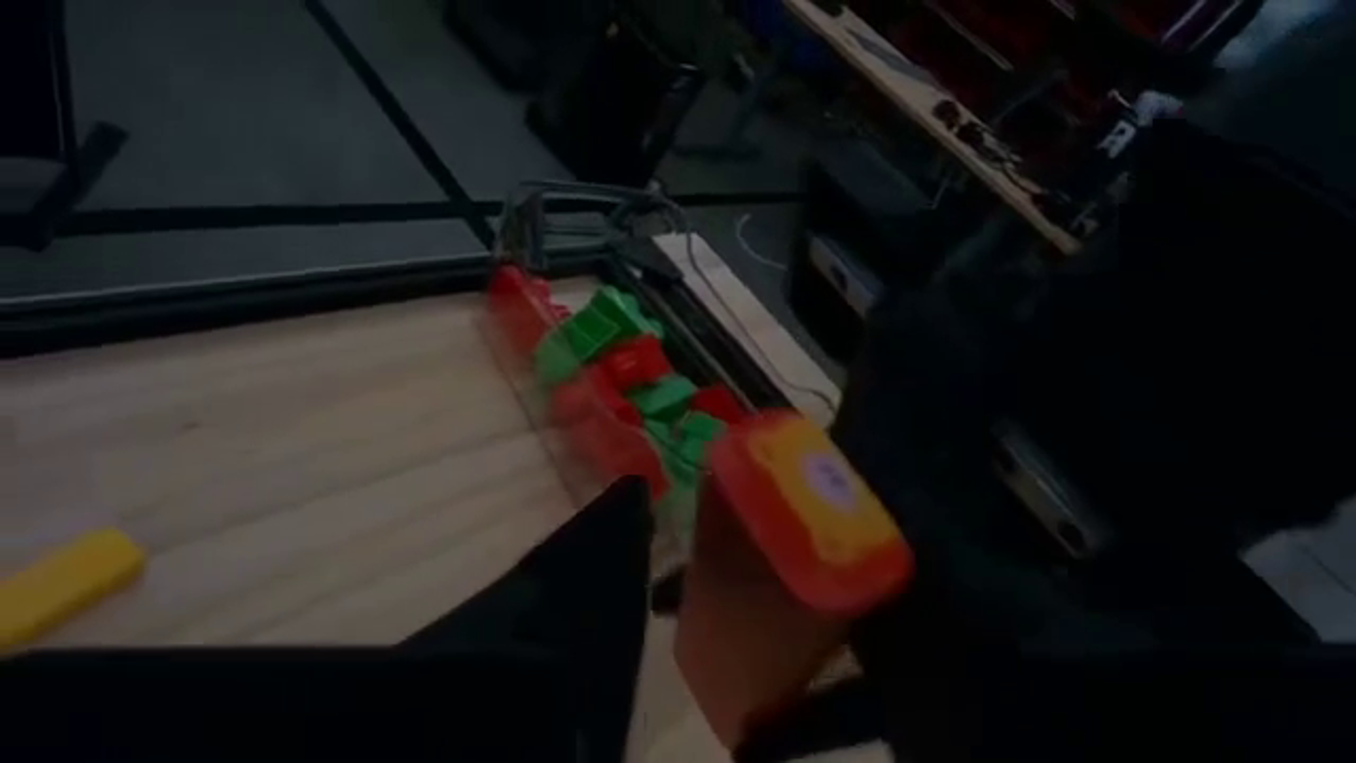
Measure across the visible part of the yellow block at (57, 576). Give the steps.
True size ≈ 2.7 cm
Opposite edges: (46, 555), (77, 611)
Size in the image = √((77 - 46)² + (611 - 555)²) = 64 px
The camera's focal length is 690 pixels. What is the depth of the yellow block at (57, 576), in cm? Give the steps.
Distance from the camera = focal length · true size / size in the image = 690 · 2.7 / 64 = 29.1 cm
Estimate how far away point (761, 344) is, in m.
0.695
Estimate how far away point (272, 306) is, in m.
0.429
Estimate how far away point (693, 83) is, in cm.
229.3
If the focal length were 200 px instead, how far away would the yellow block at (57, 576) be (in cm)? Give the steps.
Distance from the camera = focal length · true size / size in the image = 200 · 2.7 / 64 = 8.4 cm
